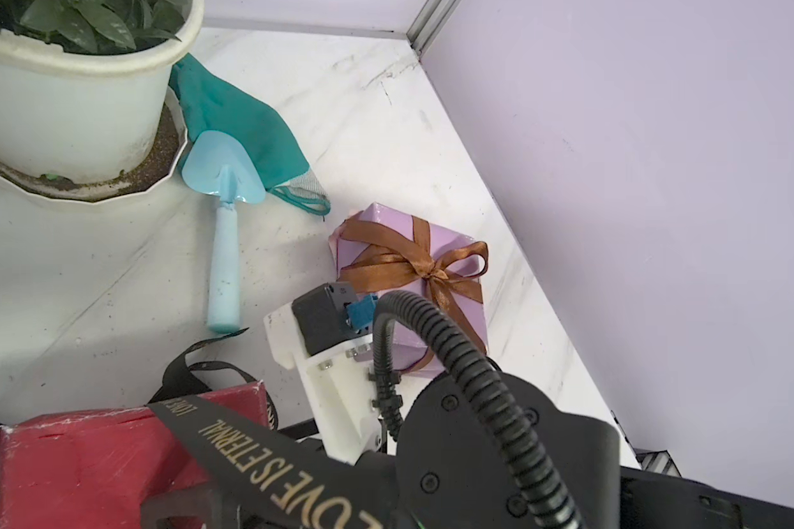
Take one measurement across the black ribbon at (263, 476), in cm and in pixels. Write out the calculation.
Actual size ≈ 2.8 cm
Endpoints: (250, 510), (282, 434)
Size in pixels = √((282 − 250)² + (510 − 434)²) = 82 px
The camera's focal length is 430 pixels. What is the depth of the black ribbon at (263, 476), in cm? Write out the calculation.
Distance from the camera = focal length × actual size / size in pixels = 430 × 2.8 / 82 = 14.7 cm
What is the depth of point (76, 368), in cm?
30.4
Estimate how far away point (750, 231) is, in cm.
50.0
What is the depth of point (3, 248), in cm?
30.6
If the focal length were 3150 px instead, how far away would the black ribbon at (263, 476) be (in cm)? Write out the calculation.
Distance from the camera = focal length × actual size / size in pixels = 3150 × 2.8 / 82 = 107.6 cm
